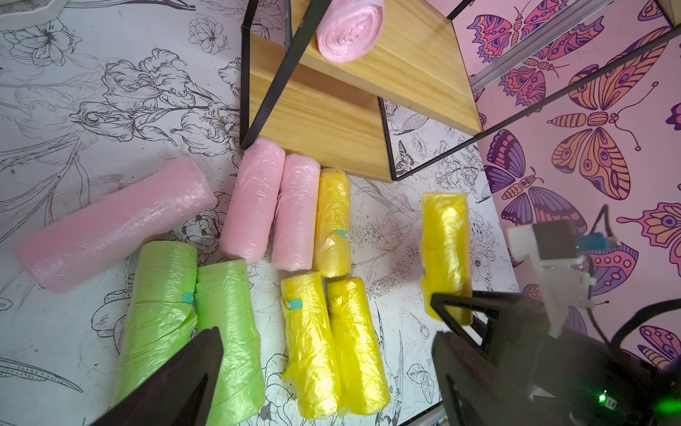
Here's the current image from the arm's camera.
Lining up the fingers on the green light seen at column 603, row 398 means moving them 0.199 m right and 0.105 m down.
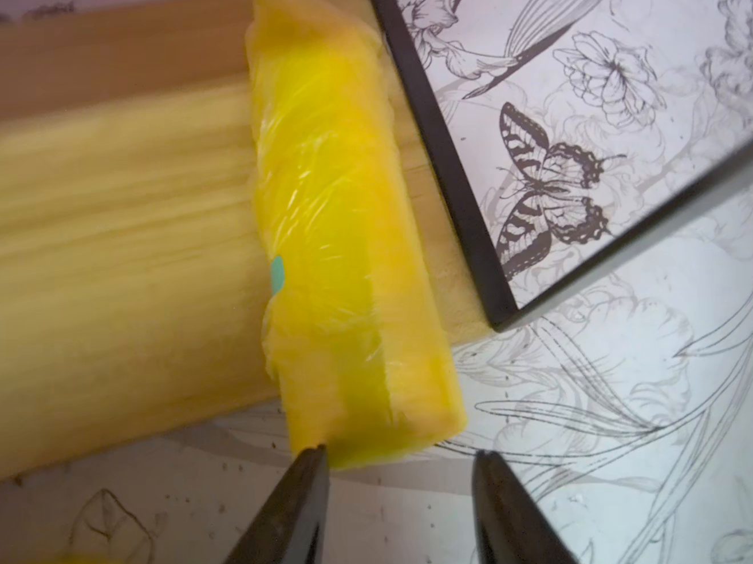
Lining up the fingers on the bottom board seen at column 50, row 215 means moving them 0.139 m left and 0.032 m up.
